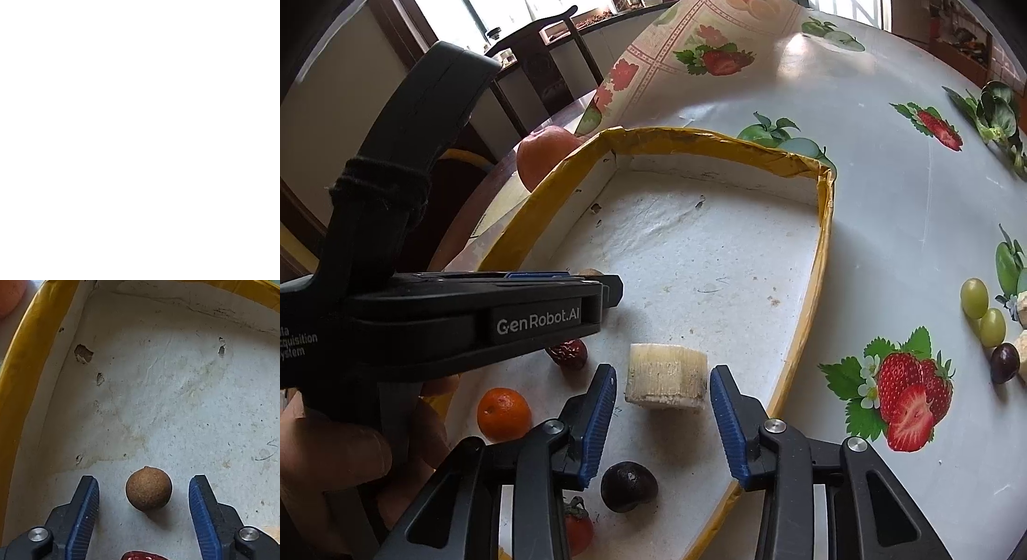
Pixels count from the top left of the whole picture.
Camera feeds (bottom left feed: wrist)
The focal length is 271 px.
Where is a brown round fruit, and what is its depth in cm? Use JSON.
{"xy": [148, 488], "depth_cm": 11.4}
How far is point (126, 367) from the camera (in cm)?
15.0
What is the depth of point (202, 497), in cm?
10.0
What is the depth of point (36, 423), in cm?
12.5
